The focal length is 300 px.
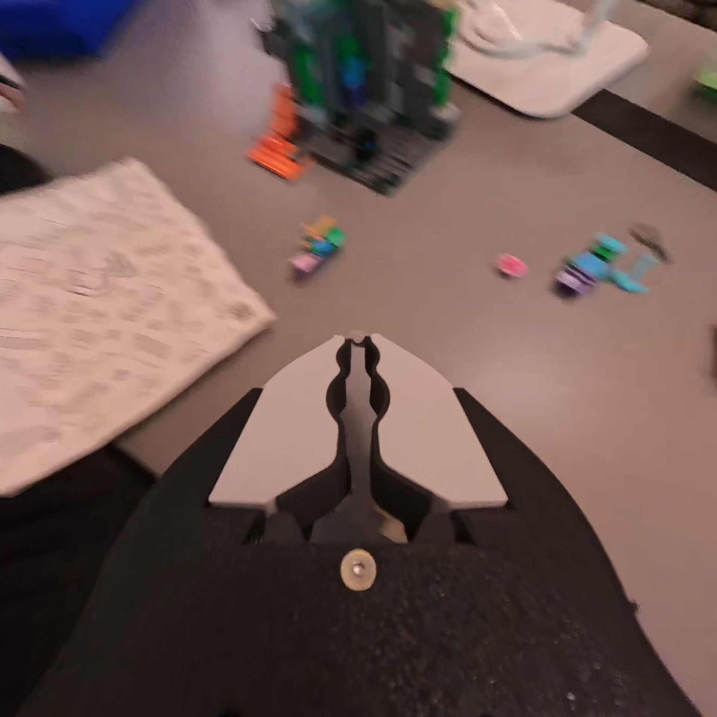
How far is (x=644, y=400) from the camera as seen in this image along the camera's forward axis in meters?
0.169

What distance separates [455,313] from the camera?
0.197 m

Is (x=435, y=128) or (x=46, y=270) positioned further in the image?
(x=435, y=128)

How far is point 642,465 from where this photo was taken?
0.157m

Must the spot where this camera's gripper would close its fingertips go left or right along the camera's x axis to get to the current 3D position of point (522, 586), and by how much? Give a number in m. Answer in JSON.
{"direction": "right", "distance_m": 0.026}

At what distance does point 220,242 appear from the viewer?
9.07 inches

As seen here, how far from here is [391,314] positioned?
0.199 metres

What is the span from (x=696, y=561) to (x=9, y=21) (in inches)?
27.49

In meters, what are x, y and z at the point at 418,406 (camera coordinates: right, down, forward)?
(0.018, 0.014, 0.088)

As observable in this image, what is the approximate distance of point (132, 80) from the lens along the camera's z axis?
1.044 feet

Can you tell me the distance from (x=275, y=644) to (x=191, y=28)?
1.827 ft

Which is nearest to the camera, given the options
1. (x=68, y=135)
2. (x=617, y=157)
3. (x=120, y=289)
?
(x=120, y=289)

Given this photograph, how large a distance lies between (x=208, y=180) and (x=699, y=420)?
375 millimetres

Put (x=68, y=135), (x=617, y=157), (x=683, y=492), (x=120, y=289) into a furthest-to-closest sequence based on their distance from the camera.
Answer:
(x=68, y=135)
(x=617, y=157)
(x=120, y=289)
(x=683, y=492)

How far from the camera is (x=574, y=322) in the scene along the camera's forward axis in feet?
0.621

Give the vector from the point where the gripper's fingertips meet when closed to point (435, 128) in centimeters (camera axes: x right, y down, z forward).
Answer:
(6.5, -18.6, 11.0)

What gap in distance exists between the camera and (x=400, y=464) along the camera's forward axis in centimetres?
7.1

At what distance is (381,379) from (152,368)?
157 millimetres

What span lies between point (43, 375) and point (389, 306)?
212 millimetres

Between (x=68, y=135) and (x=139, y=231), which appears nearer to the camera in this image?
(x=139, y=231)

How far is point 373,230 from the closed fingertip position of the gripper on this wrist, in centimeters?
12.1

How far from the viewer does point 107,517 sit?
14.7 centimetres

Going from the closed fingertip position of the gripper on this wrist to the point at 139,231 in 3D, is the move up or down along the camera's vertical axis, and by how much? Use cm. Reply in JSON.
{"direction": "up", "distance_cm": 8.7}

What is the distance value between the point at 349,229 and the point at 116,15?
427 mm

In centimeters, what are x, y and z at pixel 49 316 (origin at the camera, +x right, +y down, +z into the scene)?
(-20.0, -2.7, 19.5)

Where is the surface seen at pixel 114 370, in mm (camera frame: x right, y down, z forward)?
(-148, 7, 182)
